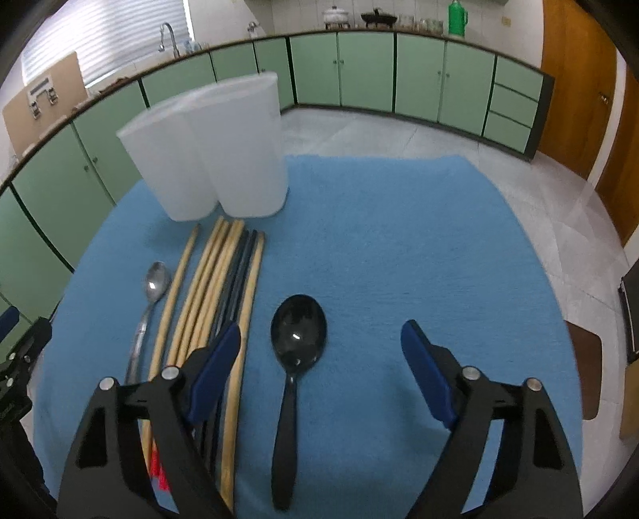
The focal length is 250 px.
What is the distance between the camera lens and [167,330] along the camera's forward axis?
159 mm

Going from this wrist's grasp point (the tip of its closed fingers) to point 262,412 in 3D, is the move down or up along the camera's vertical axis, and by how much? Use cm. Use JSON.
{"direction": "down", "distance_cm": 5.4}

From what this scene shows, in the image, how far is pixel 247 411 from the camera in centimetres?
12.5

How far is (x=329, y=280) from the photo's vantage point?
180 millimetres

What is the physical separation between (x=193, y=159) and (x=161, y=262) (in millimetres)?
97

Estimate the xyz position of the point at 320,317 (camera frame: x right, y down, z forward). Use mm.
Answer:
(0, 34, 146)

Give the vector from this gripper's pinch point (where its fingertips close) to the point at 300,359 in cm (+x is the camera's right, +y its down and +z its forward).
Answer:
(-1.3, 1.9, 0.2)

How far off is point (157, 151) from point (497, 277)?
0.312m

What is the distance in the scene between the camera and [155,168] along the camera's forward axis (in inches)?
7.04

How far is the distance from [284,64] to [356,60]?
2.080 ft

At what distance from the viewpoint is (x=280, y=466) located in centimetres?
9.8

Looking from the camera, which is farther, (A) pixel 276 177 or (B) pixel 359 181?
(B) pixel 359 181

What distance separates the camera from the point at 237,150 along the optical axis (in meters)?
0.169

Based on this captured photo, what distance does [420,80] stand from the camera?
4.286 feet

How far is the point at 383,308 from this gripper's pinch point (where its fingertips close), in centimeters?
5.4

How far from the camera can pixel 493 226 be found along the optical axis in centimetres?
20.3

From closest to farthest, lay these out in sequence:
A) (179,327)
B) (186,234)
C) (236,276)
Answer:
(179,327)
(236,276)
(186,234)

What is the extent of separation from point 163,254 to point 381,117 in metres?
1.986

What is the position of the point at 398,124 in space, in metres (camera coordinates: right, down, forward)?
(0.589, -1.044, 1.588)

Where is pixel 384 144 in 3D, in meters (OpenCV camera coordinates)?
(0.393, -0.726, 1.360)

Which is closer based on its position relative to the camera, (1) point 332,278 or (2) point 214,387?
(2) point 214,387

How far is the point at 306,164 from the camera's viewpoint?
0.939ft

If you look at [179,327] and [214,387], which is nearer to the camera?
[214,387]

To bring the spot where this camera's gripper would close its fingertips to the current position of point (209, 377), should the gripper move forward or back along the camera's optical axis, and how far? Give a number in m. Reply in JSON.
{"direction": "back", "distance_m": 0.054}

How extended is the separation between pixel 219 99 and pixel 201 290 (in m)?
0.144

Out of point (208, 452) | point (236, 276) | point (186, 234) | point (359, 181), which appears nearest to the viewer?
point (208, 452)

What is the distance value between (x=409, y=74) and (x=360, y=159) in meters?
1.712
